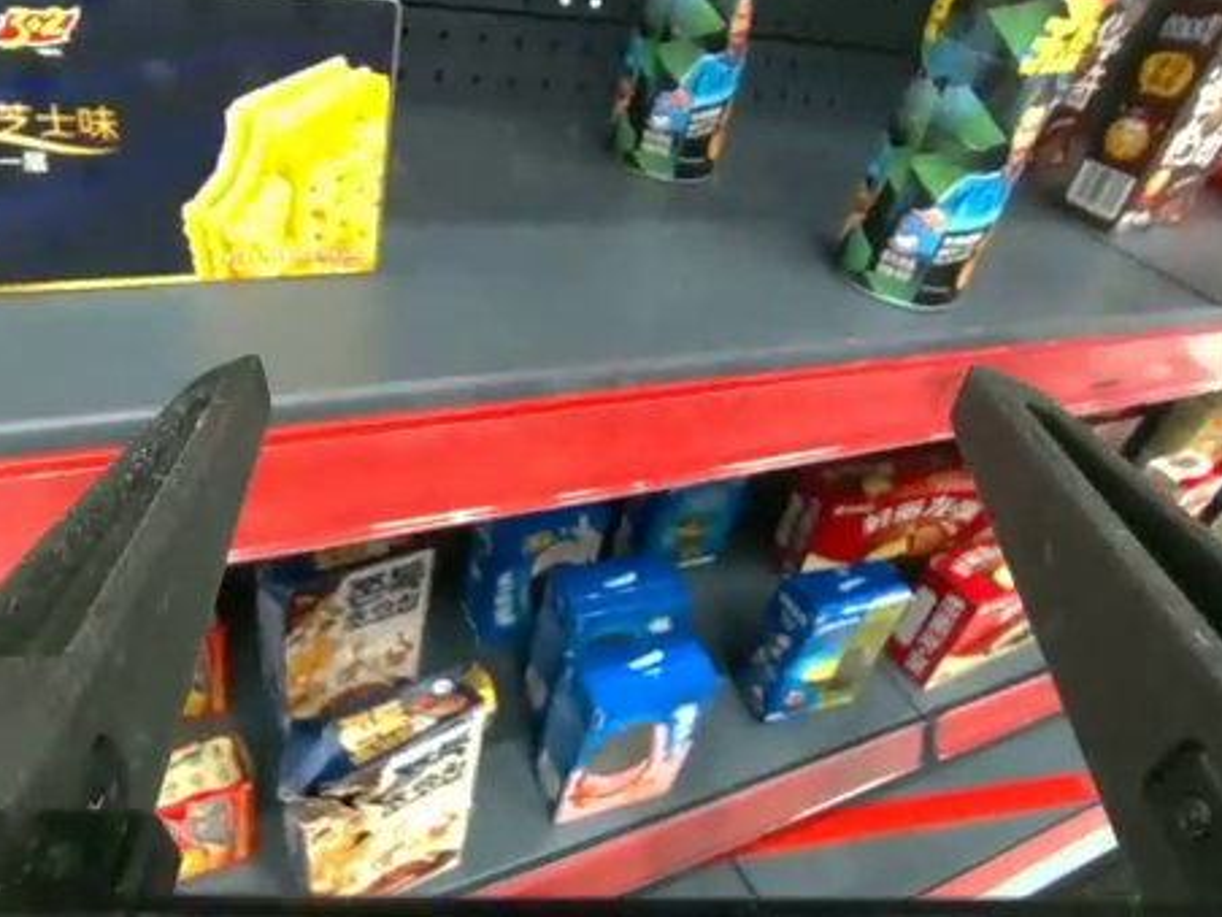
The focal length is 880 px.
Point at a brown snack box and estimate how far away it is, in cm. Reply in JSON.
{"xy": [1217, 47], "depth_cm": 53.0}
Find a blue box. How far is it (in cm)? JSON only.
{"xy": [839, 607], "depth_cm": 66.6}
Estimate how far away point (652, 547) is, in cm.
78.1
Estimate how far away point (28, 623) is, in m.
0.084
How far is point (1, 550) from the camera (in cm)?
24.0
